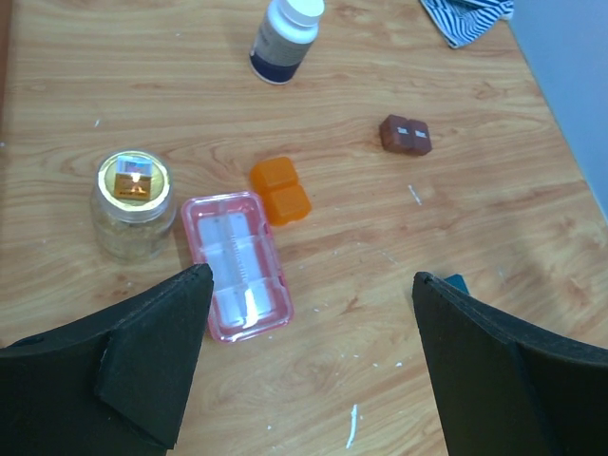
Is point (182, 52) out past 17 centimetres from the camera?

Yep.

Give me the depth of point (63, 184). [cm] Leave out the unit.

27.3

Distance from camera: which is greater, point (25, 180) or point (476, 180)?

point (476, 180)

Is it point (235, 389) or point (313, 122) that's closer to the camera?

point (235, 389)

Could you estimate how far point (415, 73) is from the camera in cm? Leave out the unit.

49.5

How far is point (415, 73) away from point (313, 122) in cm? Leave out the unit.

19.7

